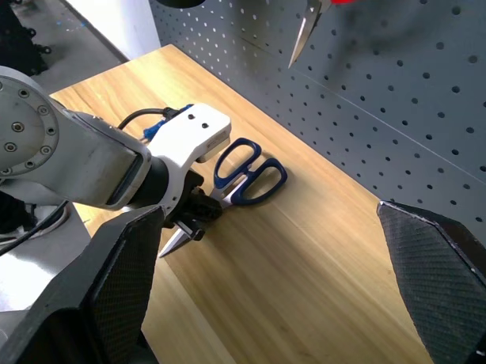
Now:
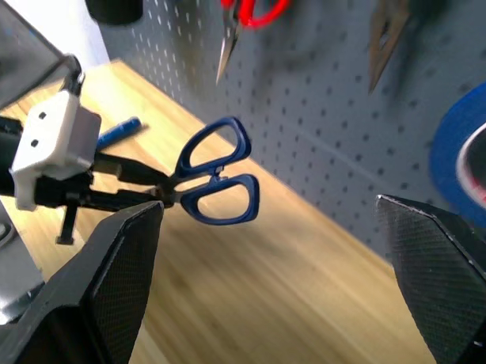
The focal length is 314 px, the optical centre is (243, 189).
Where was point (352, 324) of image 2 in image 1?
hidden
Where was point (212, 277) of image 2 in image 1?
[279, 277]
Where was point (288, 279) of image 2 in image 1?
[362, 283]
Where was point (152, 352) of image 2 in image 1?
[219, 353]
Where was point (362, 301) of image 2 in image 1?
hidden
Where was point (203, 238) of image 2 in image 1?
[267, 234]
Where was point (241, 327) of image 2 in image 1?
[313, 332]
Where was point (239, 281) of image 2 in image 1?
[308, 282]
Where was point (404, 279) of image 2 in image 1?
on the gripper
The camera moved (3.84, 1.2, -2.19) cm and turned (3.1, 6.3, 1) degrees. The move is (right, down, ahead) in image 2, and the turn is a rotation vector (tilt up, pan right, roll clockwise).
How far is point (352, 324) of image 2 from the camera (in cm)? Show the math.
Same point in image 1: hidden, so can't triangulate
Depth by eye ~ 31.8 cm
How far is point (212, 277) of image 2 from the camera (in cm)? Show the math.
Same point in image 1: (279, 277)
Lens distortion: small
With the camera's turn undone = (279, 277) rotated by (-3.1, -6.3, -1) degrees = (246, 295)
Shift in x = 246 - 212 = 34 px
Pixels from centre = 246 - 243 = 3 px
Depth = (focal length * move right - pixels from centre * move ahead) / shift = (314 * 3.84 - 3 * (-2.19)) / 34 = (1205.76 - (-6.57)) / 34 = 1212.33 / 34 = 35.7 cm
